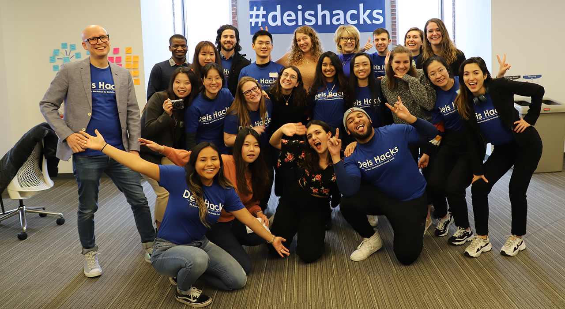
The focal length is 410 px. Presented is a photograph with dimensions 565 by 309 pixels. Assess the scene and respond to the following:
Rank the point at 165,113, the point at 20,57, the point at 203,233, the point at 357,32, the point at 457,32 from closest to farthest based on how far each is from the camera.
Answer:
1. the point at 203,233
2. the point at 165,113
3. the point at 357,32
4. the point at 20,57
5. the point at 457,32

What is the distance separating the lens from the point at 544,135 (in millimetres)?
5004

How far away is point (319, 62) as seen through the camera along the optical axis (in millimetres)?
3312

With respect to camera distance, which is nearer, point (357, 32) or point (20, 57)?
point (357, 32)

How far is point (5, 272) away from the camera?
289 cm

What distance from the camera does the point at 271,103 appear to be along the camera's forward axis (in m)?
3.32

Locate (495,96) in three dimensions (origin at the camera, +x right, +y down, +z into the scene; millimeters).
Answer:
(1390, -380, 2684)

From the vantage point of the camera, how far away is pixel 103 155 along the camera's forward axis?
2.72 m

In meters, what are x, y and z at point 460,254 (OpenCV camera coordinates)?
(1.25, 0.71, 2.89)

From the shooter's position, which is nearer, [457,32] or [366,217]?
[366,217]

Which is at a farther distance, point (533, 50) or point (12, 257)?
point (533, 50)

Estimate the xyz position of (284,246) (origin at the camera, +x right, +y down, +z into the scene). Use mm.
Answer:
(10, 617, 2750)

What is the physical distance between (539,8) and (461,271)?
4.51m

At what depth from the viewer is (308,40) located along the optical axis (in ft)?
11.8

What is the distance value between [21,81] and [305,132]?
4.45 meters

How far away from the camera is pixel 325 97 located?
10.8 ft

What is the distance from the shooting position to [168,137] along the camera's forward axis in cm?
314

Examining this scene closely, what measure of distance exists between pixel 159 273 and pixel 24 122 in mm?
4211

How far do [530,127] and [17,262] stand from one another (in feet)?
12.4

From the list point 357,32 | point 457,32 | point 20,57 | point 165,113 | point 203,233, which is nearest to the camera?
point 203,233

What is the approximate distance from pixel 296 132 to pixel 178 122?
0.93m

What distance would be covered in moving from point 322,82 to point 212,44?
1.01 meters

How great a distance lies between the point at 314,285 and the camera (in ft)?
8.38
